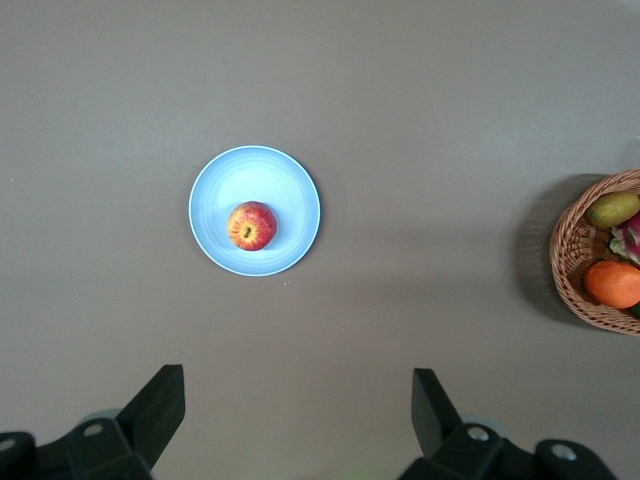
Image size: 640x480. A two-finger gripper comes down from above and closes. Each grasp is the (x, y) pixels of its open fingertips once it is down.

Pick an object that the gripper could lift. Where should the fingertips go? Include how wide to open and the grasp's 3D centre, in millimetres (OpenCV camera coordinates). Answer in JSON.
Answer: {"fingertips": [[235, 200], [270, 250]], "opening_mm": 90, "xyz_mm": [-105, -28, 583]}

